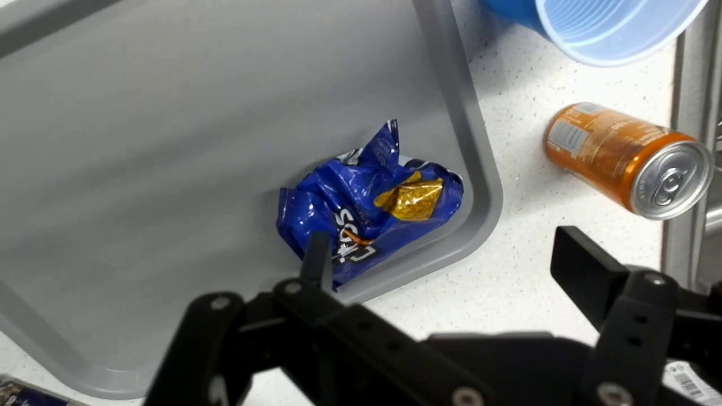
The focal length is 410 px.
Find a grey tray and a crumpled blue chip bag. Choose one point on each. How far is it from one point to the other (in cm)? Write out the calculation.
Grey tray: at (170, 141), depth ≈ 30.1 cm
Crumpled blue chip bag: at (366, 203), depth ≈ 28.2 cm
Gap across the image ≈ 15.1 cm
Depth gap = 30.1 - 28.2 = 1.9 cm
Total distance = sqrt(gap across the image^2 + depth gap^2) = sqrt(15.1^2 + 1.9^2) = 15.2 cm
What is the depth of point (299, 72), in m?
0.294
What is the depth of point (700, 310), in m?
0.111
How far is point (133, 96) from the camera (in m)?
0.284
